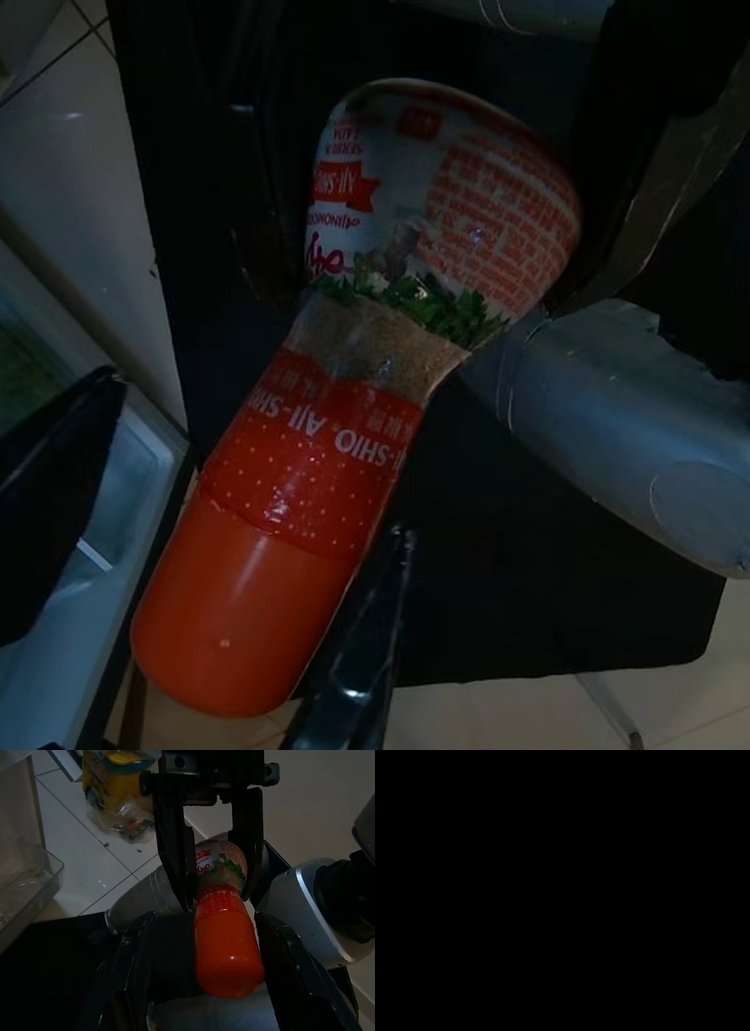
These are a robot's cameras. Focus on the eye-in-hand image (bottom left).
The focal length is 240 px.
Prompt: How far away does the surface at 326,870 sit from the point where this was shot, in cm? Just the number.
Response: 26.1

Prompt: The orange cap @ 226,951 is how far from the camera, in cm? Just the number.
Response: 8.7

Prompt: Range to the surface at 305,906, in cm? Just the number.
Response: 25.3

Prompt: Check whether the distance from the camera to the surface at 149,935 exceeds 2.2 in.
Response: Yes.

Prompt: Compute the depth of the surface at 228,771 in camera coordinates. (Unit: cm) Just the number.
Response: 13.0

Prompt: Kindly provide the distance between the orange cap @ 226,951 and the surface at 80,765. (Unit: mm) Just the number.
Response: 1165

